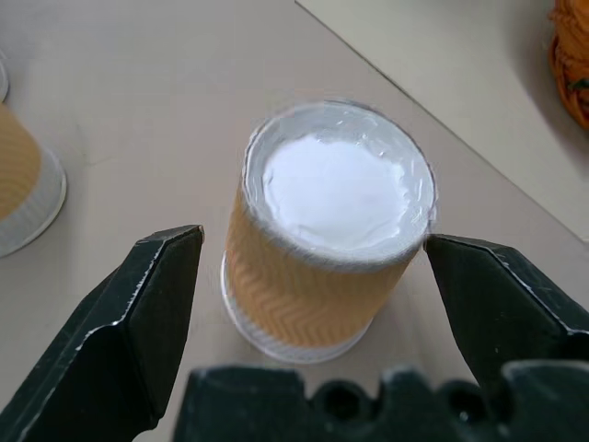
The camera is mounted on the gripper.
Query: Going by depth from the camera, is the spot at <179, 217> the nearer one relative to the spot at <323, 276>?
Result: no
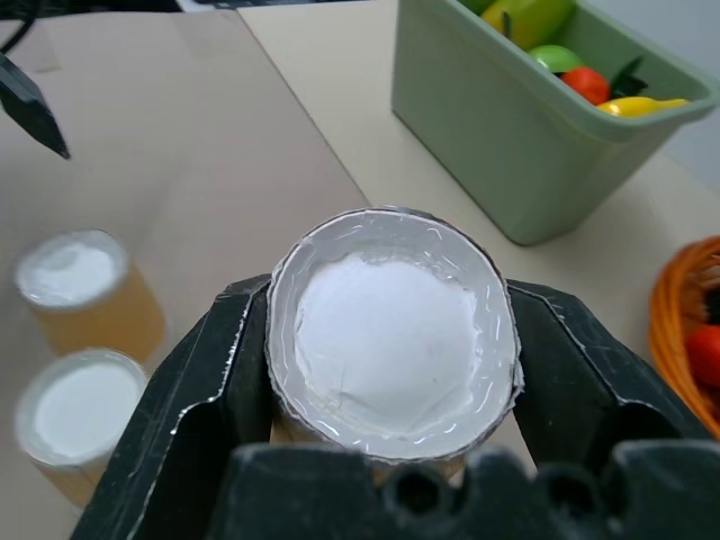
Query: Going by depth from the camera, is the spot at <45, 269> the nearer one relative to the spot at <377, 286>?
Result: no
